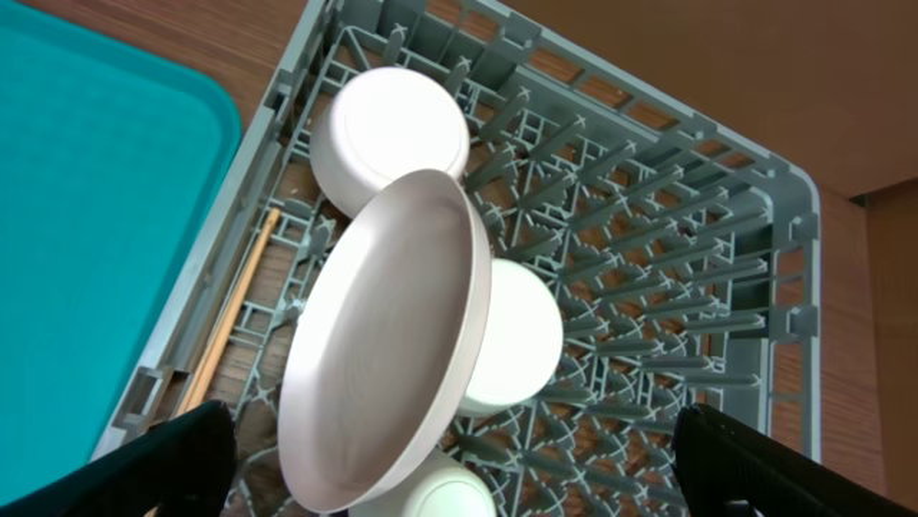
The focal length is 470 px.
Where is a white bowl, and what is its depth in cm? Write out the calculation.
Pixel: (390, 129)
Endpoints: (311, 161), (460, 109)
Size in pixels = √((460 - 311)² + (161 - 109)²) = 158 px
Real size ≈ 11.0 cm
Distance = focal length × real size / size in pixels = 470 × 11.0 / 158 = 32.7 cm
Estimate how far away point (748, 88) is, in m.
0.49
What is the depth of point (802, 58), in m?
0.44
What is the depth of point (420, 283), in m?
0.26
